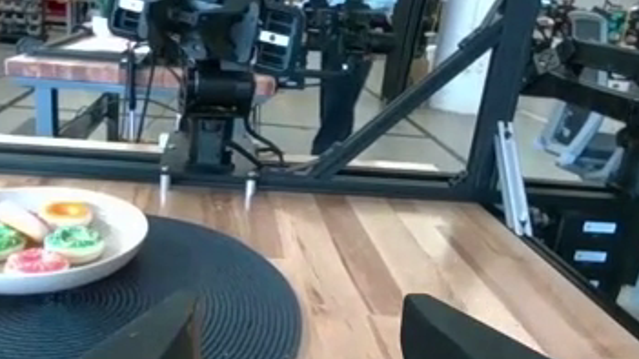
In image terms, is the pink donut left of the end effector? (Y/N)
Y
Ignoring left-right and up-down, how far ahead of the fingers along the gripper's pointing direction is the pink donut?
0.330 metres
